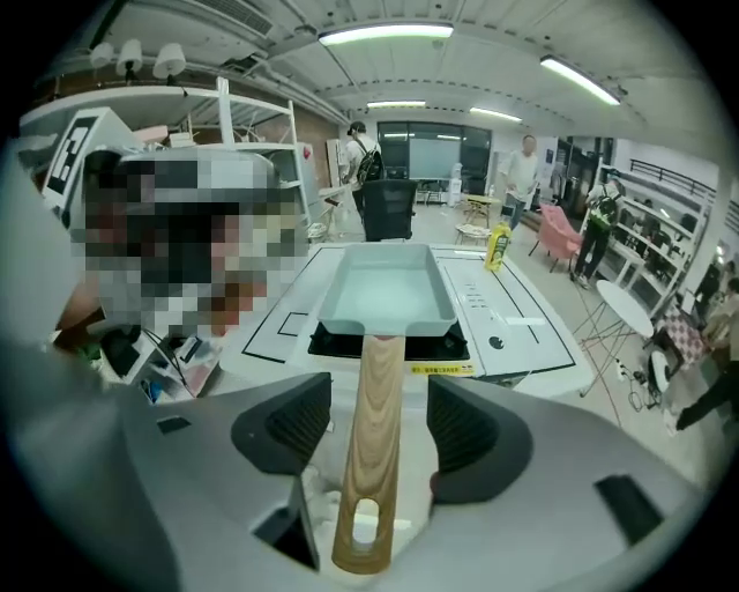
Using depth, how far is point <431, 143> from point <343, 354> (mm)?
=> The distance is about 6150mm.
Using depth, how far is point <284, 306> from point <394, 174> (mm)?
=> The distance is about 5832mm.
Using depth, how far is point <355, 217> from point <514, 296> (mm)?
=> The distance is about 3933mm.
distance camera point <514, 296>
(in mm)
=> Roughly 400mm from the viewpoint.
Find how much deeper point <355, 217> is than point <343, 354> in this image. (in mm)
=> Looks like 3629mm.
point <418, 400> or point <394, 174> nearer to camera
=> Pretty sure it's point <418, 400>.
From where this photo was taken, how far away is point <284, 306> (mm)?
=> Its depth is about 418mm.
How far back from the lens is point <431, 143> (mm)?
=> 4124mm, roughly.
